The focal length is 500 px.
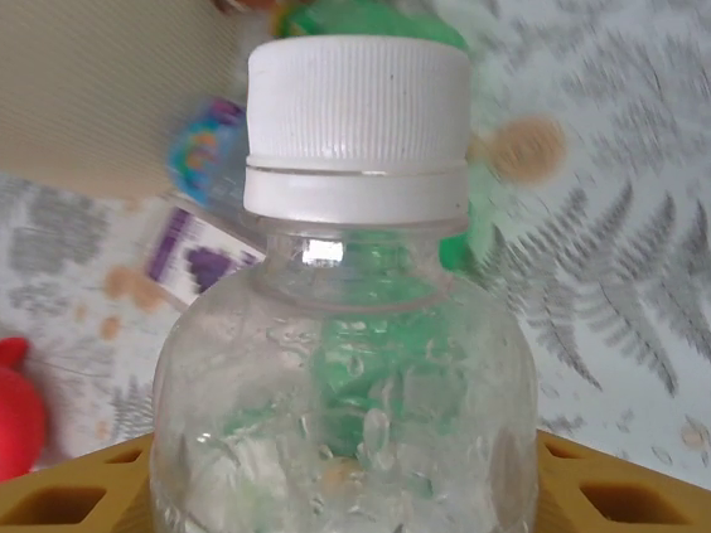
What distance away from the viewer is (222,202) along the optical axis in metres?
0.322

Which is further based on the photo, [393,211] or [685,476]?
[685,476]

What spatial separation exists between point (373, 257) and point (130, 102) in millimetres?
350

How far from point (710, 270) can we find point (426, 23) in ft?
0.602

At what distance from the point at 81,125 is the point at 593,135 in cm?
32.9

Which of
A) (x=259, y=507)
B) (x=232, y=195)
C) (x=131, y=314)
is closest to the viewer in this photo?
(x=259, y=507)

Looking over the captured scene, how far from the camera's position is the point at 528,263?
26.2cm

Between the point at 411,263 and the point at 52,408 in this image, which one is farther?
the point at 52,408

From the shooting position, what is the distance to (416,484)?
0.061 m

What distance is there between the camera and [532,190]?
0.888 feet

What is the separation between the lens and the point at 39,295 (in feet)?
1.502

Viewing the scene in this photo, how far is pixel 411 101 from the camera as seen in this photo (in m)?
0.065

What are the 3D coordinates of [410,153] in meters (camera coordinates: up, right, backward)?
(0.015, 0.007, -0.066)

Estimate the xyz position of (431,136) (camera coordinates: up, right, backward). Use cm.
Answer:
(1.7, 1.0, -6.7)

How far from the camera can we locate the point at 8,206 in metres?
0.521

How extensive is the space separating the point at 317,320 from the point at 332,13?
0.889ft

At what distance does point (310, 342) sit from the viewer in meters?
0.066

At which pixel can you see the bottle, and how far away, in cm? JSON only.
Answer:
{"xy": [341, 441], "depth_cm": 6.1}
